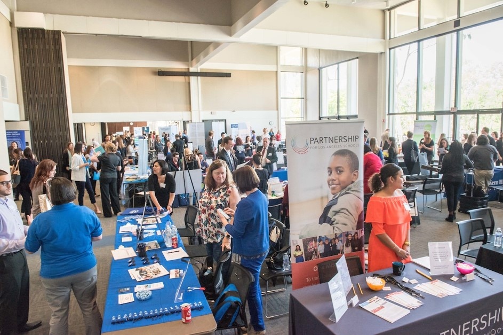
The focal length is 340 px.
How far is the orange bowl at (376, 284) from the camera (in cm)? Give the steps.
Opposite edges: (366, 282), (385, 282)
Real size across the line of sight ≈ 13.5 cm
Size in pixels = 385 − 366 = 19 px
Depth = focal length × real size ÷ size in pixels = 340 × 13.5 ÷ 19 = 241.6 cm
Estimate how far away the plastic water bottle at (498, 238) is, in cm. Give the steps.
Opposite edges: (498, 227), (498, 247)
Real size across the line of sight ≈ 19.8 cm
Size in pixels = 247 − 227 = 20 px
Depth = focal length × real size ÷ size in pixels = 340 × 19.8 ÷ 20 = 336.6 cm
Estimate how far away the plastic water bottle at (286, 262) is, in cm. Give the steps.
Opposite edges: (285, 252), (287, 271)
Real size across the line of sight ≈ 19.7 cm
Size in pixels = √((287 − 285)² + (271 − 252)²) = 19 px
Depth = focal length × real size ÷ size in pixels = 340 × 19.7 ÷ 19 = 352.5 cm
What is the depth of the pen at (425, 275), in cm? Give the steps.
Opposite edges: (415, 269), (432, 279)
Real size across the line of sight ≈ 14.9 cm
Size in pixels = √((432 − 415)² + (279 − 269)²) = 20 px
Depth = focal length × real size ÷ size in pixels = 340 × 14.9 ÷ 20 = 253.3 cm
